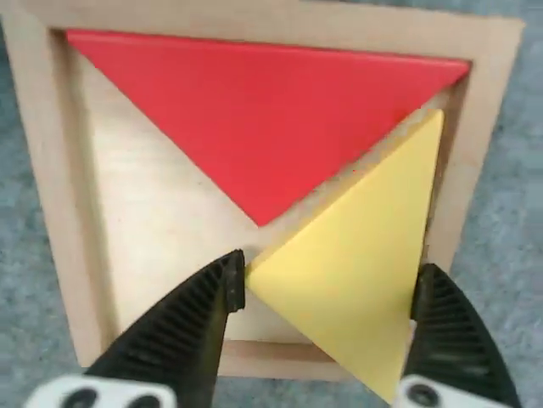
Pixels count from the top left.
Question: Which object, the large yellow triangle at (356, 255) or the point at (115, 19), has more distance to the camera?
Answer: the large yellow triangle at (356, 255)

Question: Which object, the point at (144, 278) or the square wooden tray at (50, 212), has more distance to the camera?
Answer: the point at (144, 278)

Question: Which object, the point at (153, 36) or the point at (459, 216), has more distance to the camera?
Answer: the point at (459, 216)

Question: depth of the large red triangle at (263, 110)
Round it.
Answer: around 11 centimeters

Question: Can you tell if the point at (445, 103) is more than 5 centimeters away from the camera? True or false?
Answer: true

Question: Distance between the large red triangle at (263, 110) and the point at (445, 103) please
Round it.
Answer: around 5 centimeters

